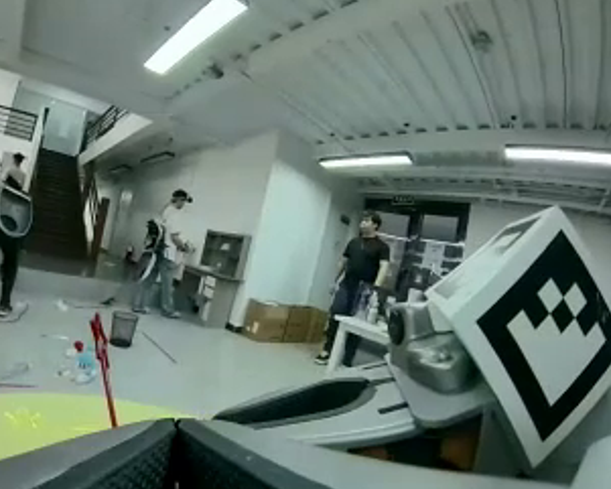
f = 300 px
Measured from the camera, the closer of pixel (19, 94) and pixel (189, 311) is pixel (189, 311).
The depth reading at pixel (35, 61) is 240 centimetres.
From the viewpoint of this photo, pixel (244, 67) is 279 centimetres away.
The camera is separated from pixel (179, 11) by 219 centimetres.
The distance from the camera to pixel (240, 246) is 424 centimetres.
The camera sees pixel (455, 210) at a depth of 556 centimetres.
